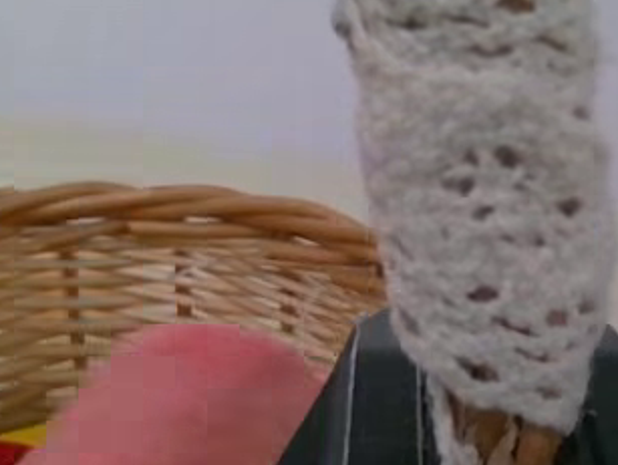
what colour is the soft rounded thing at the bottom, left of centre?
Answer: Pink
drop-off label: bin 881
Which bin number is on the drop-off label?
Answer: Bin 881
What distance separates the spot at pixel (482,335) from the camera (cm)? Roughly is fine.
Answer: 6
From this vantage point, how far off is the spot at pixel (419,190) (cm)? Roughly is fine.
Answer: 6
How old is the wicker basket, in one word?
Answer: Unknown
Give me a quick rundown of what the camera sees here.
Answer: A woven wicker basket sits on the left, with a fuzzy pink item in front of it and a bit of yellow and red in the bottom left corner. On the right, a whitish open-knit fabric piece hangs close to the camera, with something dark behind its lower part. The background is a plain pale surface.
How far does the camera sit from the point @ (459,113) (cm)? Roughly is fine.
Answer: 6
